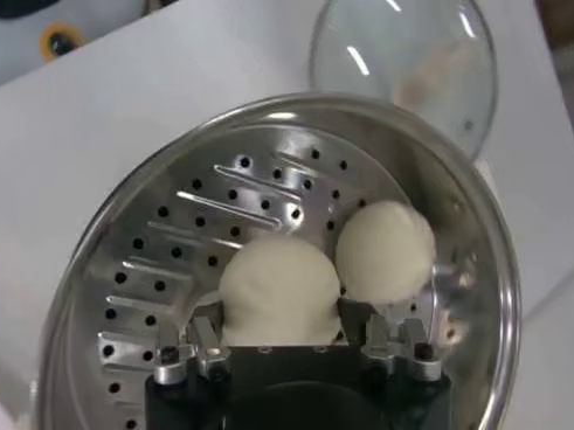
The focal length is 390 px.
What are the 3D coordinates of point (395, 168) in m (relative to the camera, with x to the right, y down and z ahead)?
(0.080, -0.034, 0.289)

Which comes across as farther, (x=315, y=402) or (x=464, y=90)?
(x=464, y=90)

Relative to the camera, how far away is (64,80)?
34.0 centimetres

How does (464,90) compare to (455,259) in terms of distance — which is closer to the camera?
(455,259)

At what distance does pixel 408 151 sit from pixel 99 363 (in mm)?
236

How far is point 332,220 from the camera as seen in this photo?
289 mm

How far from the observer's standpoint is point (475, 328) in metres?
0.295

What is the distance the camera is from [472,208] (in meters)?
0.260

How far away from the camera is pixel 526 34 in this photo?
1.880 ft

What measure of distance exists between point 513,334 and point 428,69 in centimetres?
29.4

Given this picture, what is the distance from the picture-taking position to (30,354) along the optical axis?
1.112 feet

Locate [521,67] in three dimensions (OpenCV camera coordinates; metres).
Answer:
(0.338, -0.213, 0.573)

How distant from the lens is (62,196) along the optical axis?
343 millimetres

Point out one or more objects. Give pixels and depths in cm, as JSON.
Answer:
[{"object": "perforated tray", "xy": [203, 221], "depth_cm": 24.9}]

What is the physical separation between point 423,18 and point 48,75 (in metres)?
0.437

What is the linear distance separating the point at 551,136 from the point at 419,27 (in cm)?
28.8

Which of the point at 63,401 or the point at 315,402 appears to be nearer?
the point at 315,402

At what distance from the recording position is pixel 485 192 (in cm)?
25.1
